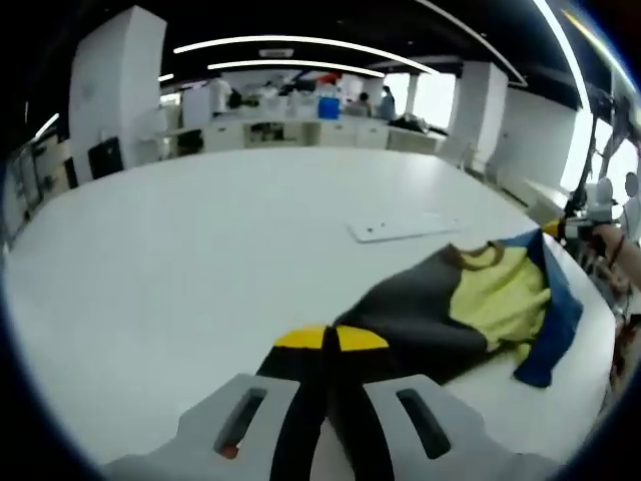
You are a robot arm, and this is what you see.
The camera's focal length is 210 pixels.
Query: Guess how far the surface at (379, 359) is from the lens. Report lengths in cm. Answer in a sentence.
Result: Looking through the camera, the surface at (379, 359) is about 7.7 centimetres away.
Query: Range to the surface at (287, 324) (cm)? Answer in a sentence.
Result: From the viewpoint of this photo, the surface at (287, 324) is 19.7 centimetres away.
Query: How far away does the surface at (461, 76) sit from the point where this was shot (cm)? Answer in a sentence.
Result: From the viewpoint of this photo, the surface at (461, 76) is 302.9 centimetres away.
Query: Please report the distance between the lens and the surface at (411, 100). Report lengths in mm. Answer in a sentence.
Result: The camera is separated from the surface at (411, 100) by 4733 millimetres.
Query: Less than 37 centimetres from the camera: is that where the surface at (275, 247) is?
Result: Yes
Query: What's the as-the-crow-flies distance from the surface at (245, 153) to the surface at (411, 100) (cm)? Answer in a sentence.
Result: In the real scene, the surface at (245, 153) and the surface at (411, 100) are separated by 591.8 centimetres, point to point.
